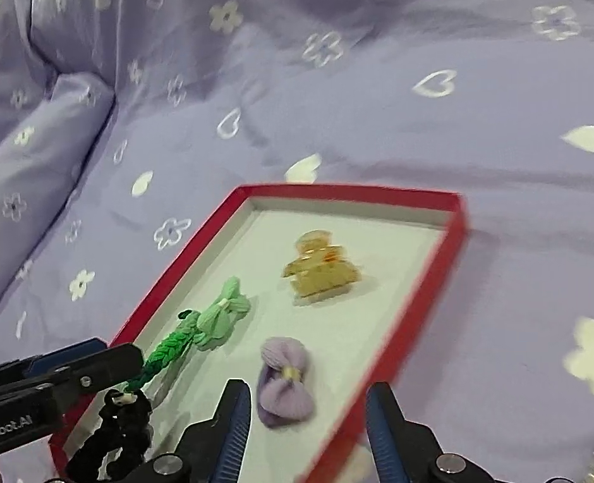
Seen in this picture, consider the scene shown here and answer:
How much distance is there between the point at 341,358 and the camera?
0.208m

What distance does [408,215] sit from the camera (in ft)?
0.823

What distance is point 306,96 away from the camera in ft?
1.274

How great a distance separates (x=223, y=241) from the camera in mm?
344

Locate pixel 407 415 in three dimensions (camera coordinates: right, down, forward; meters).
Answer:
(0.053, 0.082, 0.167)

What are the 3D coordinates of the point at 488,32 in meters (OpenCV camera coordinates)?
(0.178, -0.205, 0.300)

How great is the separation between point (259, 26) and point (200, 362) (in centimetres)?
38.3

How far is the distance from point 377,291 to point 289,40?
323 millimetres

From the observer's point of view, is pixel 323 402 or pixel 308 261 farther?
pixel 308 261

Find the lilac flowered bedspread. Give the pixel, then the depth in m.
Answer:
[422,78], 0.318 m

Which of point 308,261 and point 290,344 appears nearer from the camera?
point 290,344

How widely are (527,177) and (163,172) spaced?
408 mm

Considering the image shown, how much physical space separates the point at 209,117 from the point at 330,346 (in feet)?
1.191

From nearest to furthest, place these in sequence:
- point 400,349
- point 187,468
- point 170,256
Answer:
point 187,468 → point 400,349 → point 170,256

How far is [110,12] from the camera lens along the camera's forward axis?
50.9 centimetres

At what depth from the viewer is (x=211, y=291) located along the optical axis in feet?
1.014

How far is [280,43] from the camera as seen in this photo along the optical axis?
1.359 ft

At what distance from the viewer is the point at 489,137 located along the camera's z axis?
9.88 inches
